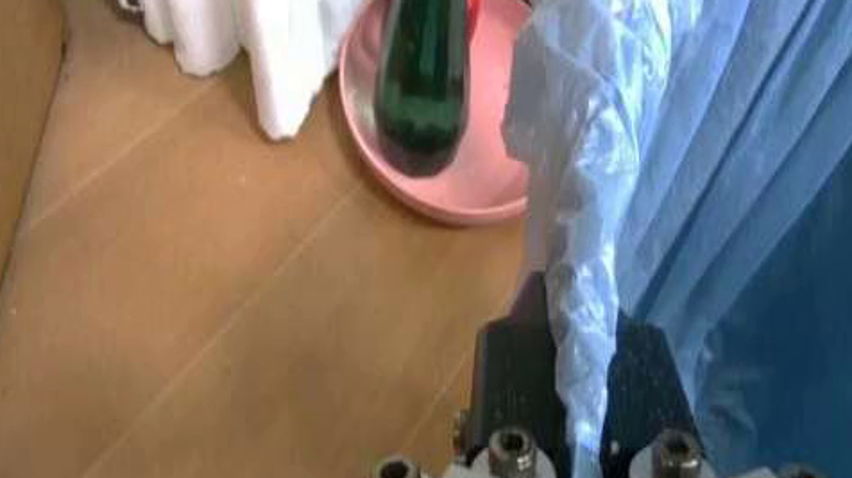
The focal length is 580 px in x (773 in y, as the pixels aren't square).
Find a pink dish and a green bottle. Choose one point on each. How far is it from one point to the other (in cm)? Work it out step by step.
Pink dish: pixel (478, 188), depth ≈ 50.7 cm
Green bottle: pixel (423, 70), depth ≈ 43.3 cm
Offset in the image plane ≈ 6.6 cm
Depth offset = 50.7 - 43.3 = 7.4 cm
Distance = √(offset in the image plane² + depth offset²) = √(6.6² + 7.4²) = 9.9 cm
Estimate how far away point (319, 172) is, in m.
0.48
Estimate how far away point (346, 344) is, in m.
0.43
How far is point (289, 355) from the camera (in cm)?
42.1
